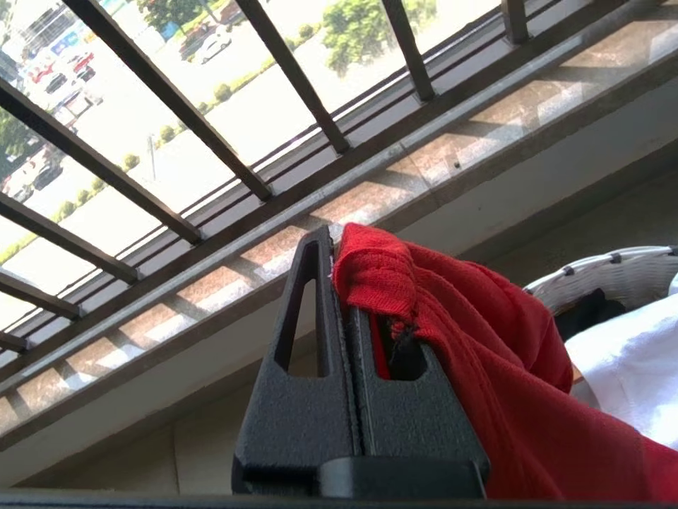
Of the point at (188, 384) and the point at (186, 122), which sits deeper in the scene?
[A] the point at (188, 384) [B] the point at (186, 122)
[A] the point at (188, 384)
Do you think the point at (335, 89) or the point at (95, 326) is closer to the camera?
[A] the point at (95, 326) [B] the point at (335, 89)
[B] the point at (335, 89)
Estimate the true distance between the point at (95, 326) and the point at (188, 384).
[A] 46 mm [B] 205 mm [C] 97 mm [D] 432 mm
[B] 205 mm
